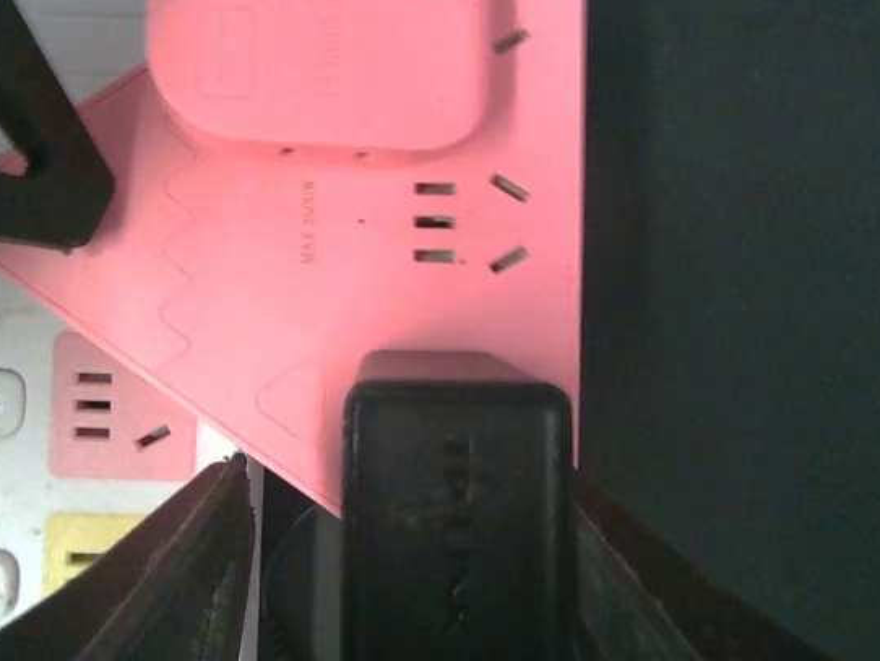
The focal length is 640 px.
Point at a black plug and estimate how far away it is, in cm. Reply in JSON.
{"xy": [457, 497], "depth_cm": 7.3}
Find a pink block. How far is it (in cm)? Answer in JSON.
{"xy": [330, 28], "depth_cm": 10.1}
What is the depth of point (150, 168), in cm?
11.7
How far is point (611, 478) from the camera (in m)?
0.180
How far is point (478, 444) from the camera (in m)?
0.074
